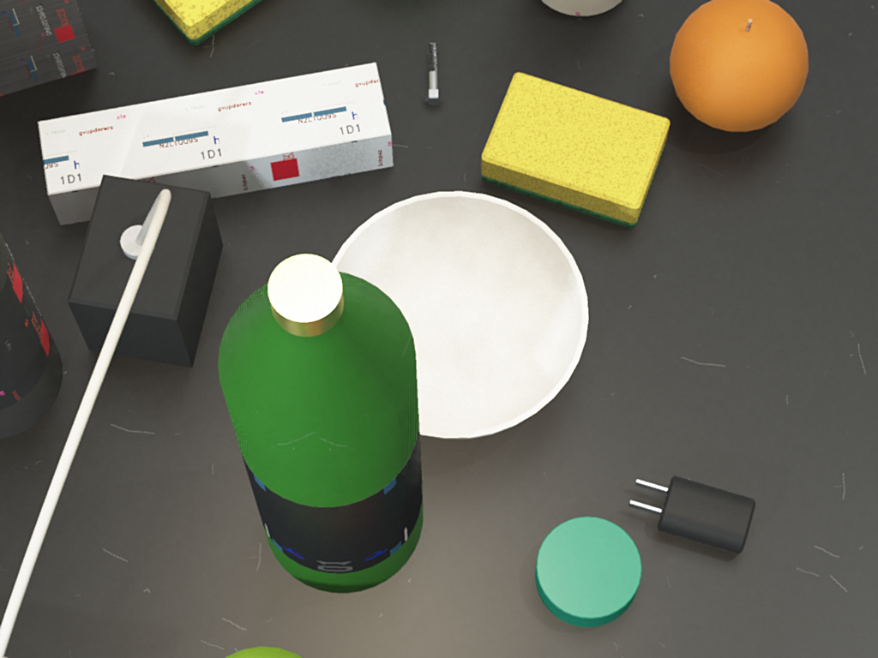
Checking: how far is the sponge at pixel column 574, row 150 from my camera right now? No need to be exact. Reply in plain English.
Measured from the camera, the sponge at pixel column 574, row 150 is 114 cm away.

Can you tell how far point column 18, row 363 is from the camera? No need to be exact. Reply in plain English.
The distance from the camera to point column 18, row 363 is 104 cm.

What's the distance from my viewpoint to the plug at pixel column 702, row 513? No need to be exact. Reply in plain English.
From where the picture was taken, the plug at pixel column 702, row 513 is about 107 cm away.

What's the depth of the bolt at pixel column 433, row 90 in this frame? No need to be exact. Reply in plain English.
The bolt at pixel column 433, row 90 has a depth from the camera of 118 cm.

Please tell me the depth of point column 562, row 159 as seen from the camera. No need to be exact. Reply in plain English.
The range from the camera to point column 562, row 159 is 114 cm.

